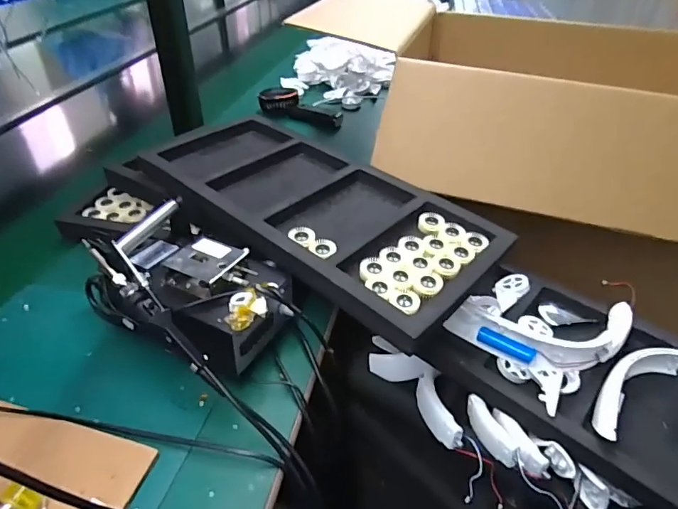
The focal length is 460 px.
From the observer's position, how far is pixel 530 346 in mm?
542

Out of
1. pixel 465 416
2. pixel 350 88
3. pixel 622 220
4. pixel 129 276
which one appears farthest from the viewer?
pixel 350 88

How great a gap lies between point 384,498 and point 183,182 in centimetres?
58.3

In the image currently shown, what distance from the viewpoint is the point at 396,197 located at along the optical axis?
2.062 ft

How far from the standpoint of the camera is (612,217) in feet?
2.638

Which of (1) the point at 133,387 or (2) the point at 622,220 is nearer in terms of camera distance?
(1) the point at 133,387

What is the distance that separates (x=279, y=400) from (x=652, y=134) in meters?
0.691

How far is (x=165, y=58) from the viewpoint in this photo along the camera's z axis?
0.767 m

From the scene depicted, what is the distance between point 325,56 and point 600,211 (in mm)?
739

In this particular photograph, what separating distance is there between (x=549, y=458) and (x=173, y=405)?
404 mm

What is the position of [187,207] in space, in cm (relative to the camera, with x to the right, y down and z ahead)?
(-21.0, -6.4, 63.7)

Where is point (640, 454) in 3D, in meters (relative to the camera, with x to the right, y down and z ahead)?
(0.309, 0.205, 0.472)

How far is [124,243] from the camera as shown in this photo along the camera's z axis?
0.479 meters

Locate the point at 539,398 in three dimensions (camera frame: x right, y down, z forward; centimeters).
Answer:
(22.4, 16.1, 51.3)

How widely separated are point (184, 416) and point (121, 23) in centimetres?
226.0

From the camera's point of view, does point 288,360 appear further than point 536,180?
No

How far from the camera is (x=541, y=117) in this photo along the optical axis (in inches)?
31.18

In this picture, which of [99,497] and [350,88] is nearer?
[99,497]

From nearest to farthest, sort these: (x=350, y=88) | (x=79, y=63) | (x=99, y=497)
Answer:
(x=99, y=497) < (x=350, y=88) < (x=79, y=63)

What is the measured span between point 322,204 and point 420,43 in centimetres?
53.9

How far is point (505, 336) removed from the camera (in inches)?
21.74

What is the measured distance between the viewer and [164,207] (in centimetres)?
53.1

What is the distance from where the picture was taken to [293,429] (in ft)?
1.479
